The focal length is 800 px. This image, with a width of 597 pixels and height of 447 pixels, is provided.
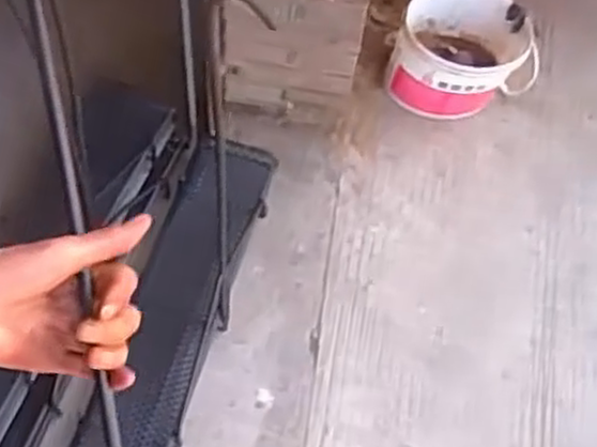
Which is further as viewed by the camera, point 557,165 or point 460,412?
point 557,165

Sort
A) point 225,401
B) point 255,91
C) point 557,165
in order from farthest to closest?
point 557,165
point 255,91
point 225,401

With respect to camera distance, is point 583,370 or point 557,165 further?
point 557,165

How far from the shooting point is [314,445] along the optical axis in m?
1.33

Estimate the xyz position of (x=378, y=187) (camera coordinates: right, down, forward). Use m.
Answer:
(0.158, -0.071, 1.577)

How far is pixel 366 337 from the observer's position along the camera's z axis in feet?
4.74

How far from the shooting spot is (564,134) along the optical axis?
1.74 meters

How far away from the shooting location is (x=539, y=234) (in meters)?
1.59

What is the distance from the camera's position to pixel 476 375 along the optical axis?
142.1 centimetres

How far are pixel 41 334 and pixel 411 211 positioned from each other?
45.38 inches

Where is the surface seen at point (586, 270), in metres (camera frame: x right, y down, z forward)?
(0.580, 0.093, 1.584)

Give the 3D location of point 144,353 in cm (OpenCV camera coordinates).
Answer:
(-29.8, 25.2, 154.7)

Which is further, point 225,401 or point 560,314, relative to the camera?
point 560,314

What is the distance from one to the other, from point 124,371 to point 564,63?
5.098 ft

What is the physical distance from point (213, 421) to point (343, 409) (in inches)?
8.91

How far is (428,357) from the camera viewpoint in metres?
1.44

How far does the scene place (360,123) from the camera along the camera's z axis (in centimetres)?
164.9

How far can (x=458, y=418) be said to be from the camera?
1386 mm

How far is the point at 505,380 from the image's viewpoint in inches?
55.72

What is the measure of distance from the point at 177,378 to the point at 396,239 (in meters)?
0.51

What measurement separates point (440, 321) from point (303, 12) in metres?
0.60

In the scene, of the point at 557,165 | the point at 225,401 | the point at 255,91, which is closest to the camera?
the point at 225,401

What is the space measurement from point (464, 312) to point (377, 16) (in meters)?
0.66
